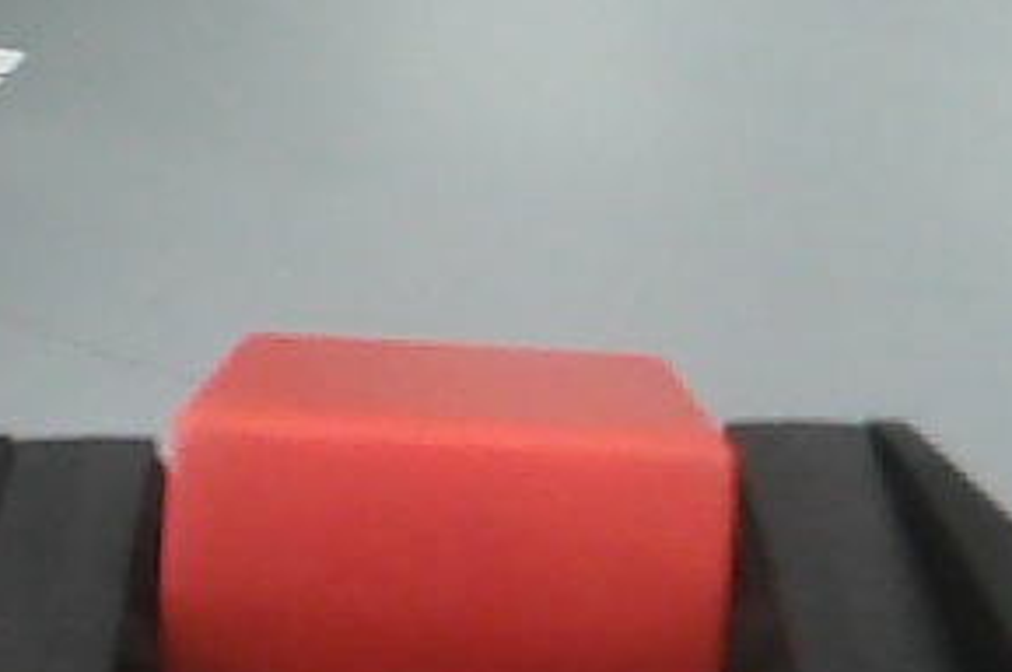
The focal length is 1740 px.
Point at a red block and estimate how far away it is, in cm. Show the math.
Pixel: (449, 558)
Edge pixels: (164, 655), (718, 664)
Span in pixels = √((718 − 164)² + (664 − 655)²) = 554 px
Physical span ≈ 3.3 cm
Depth = focal length × physical span ÷ span in pixels = 1740 × 3.3 ÷ 554 = 10.4 cm
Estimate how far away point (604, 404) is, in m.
0.110
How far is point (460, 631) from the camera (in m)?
0.103
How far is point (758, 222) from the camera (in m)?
1.510
